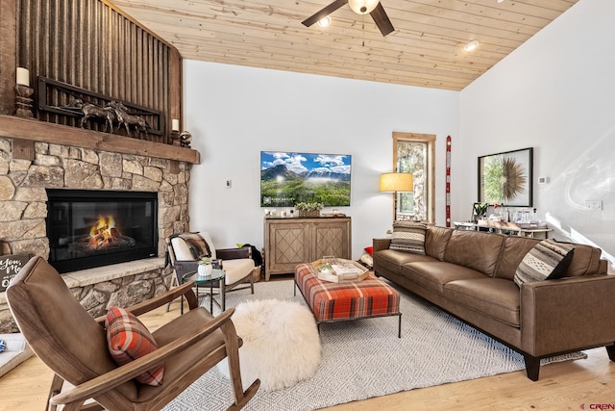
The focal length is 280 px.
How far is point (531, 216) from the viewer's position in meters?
3.98

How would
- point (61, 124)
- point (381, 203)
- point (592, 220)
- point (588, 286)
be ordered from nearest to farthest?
point (588, 286), point (61, 124), point (592, 220), point (381, 203)

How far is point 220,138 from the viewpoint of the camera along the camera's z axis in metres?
4.27

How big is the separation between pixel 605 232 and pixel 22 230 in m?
5.97

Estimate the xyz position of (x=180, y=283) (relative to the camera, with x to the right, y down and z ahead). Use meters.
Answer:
(-1.27, 0.77, 2.76)

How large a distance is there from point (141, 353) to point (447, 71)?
552 centimetres

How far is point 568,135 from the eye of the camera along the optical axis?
3.58 metres

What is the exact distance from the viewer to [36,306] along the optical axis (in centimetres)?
97

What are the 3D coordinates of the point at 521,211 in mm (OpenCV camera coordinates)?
(3192, 86, 4141)

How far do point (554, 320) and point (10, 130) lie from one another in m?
4.33

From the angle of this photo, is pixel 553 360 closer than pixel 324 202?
Yes

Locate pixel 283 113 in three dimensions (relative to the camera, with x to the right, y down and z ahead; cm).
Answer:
(-38, -150, 452)

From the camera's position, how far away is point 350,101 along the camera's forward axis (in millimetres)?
4797

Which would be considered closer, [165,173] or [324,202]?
[165,173]

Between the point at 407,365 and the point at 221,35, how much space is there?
4229mm

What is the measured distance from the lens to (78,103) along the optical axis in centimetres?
287

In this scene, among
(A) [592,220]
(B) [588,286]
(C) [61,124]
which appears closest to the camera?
(B) [588,286]

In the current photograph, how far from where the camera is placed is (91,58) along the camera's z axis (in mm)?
3047

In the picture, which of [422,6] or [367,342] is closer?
[367,342]

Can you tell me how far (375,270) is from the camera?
394cm

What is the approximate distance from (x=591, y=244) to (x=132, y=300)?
535 centimetres

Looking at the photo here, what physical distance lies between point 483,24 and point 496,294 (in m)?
3.60

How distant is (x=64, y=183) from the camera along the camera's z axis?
272 centimetres
